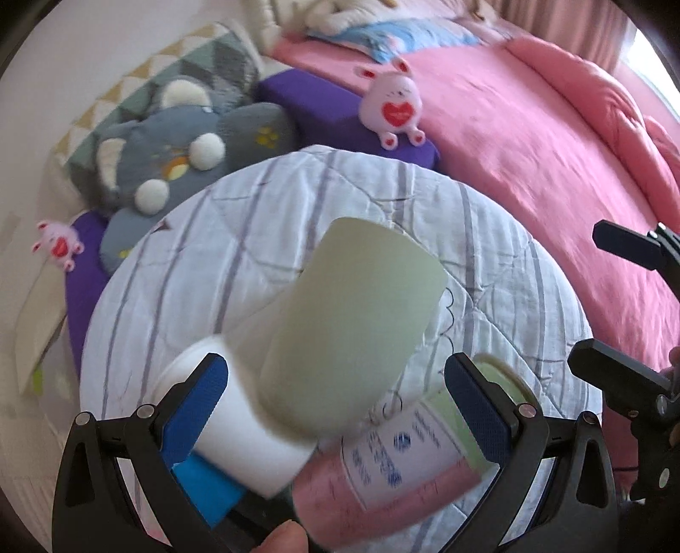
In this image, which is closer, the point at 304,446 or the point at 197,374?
the point at 197,374

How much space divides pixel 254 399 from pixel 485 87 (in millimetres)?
840

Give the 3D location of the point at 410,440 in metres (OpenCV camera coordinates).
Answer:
(0.036, 0.076, 0.103)

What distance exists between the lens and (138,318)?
199 mm

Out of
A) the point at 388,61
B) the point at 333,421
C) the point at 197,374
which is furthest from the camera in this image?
the point at 388,61

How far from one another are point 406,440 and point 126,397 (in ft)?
0.803

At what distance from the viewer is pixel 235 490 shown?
0.107m

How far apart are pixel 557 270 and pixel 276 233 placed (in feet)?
0.838

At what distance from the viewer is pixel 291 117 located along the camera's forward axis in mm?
536

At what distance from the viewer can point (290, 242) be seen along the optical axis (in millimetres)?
205

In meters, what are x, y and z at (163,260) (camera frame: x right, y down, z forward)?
(-0.167, -0.019, 0.217)

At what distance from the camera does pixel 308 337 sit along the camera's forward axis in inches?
4.60

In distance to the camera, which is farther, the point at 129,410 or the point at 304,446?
the point at 129,410

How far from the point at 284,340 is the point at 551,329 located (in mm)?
203

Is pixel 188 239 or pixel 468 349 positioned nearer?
pixel 468 349

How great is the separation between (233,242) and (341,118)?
1.289ft

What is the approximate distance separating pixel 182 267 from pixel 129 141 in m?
0.545

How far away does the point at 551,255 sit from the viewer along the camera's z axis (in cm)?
35.3

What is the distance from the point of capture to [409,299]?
0.120 meters

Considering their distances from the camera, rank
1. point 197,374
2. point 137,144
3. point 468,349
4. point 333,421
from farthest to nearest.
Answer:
point 137,144 > point 468,349 > point 333,421 > point 197,374

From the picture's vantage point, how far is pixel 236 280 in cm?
20.0

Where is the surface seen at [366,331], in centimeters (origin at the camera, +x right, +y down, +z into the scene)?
(1.5, 2.3, 11.5)

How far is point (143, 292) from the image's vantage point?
0.682 ft
